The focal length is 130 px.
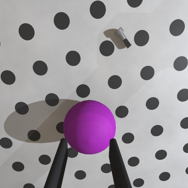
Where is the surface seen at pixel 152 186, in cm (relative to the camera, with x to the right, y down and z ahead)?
(9.2, 14.6, 20.0)

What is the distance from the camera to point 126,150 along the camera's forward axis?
18.1cm

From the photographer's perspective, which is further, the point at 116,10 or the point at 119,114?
the point at 119,114

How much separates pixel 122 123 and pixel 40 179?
0.15 m

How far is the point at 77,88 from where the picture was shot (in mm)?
156

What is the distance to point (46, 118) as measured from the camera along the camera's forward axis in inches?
6.43

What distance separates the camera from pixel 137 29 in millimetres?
143

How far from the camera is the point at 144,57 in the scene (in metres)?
0.15

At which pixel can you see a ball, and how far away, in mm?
(89,127), 110 mm

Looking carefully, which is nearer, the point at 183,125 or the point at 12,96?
the point at 12,96

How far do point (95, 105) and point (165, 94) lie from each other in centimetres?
9.9

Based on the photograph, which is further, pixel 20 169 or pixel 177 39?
pixel 20 169

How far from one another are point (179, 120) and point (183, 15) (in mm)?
128

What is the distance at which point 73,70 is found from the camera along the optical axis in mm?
150

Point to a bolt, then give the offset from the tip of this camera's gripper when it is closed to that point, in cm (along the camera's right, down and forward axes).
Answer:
(122,37), offset (3.5, -10.0, 4.8)

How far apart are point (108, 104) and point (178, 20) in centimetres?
12.4

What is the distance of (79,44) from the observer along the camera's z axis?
5.64 inches

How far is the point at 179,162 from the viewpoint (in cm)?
19.1

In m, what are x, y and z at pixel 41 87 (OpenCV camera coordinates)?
(-0.065, -0.008, 0.153)
